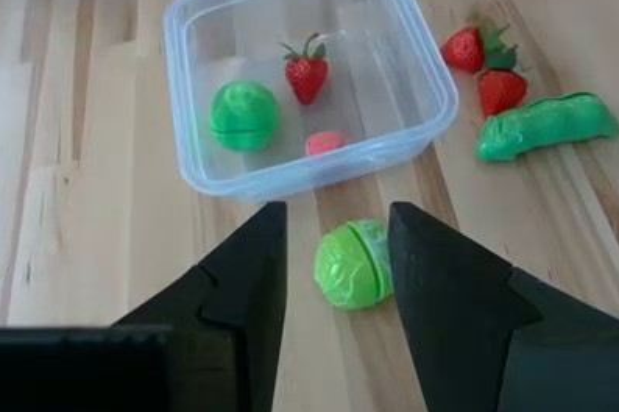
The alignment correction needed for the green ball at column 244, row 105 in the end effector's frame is 2.0 inches to the left and 1.6 inches down.
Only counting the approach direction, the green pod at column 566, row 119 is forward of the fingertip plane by 8.3 inches.
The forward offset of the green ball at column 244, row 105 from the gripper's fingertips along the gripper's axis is 9.4 inches.
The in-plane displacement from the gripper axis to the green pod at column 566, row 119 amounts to 6.2 inches to the right and 1.6 inches down.
